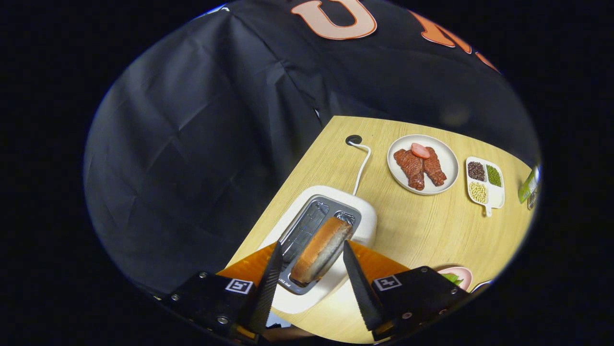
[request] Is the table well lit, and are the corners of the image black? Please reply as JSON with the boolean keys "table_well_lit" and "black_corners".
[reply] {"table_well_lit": true, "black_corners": true}
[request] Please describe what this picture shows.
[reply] The picture shows a two-jawed gripper at a white toaster holding a piece of bread on a light wooden table, with a plate of reddish-brown food and a divided dish nearby and dark fabric behind.
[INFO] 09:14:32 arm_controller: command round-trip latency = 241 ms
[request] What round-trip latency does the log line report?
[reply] The log line reports a round-trip latency of 241 ms.
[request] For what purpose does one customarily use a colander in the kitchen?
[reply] A colander is customarily used to drain liquid from foods such as cooked pasta or washed vegetables.
[request] Give me the depth of the toaster at pixel <363, 215>. Answer in a sentence.
[reply] The camera's distance to the toaster at pixel <363, 215> comes out to 18.7 centimetres.
[request] Compute the depth of the tabletop at pixel <431, 230> in camera coordinates. Tell me briefly.
[reply] The depth of the tabletop at pixel <431, 230> is 25.2 centimetres.
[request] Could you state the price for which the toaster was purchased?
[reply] The purchase price of the toaster cannot be determined from the photo.
